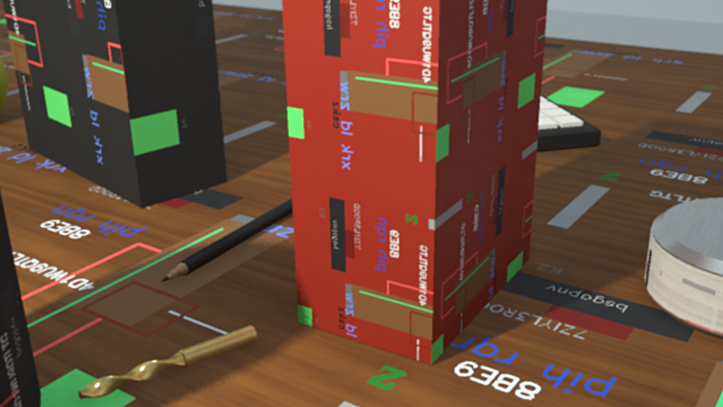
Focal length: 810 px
The segment joining the pen located at x=230, y=241 and the point at x=206, y=294 has a length of 47mm.
The pen located at x=230, y=241 appears at a camera distance of 419mm.
Of the point at x=581, y=363 and the point at x=502, y=296, the camera is farther from the point at x=502, y=296.
The estimated depth of the point at x=530, y=93 from the camera is 362mm.
Measured from the camera, the point at x=206, y=294 is 379mm away.
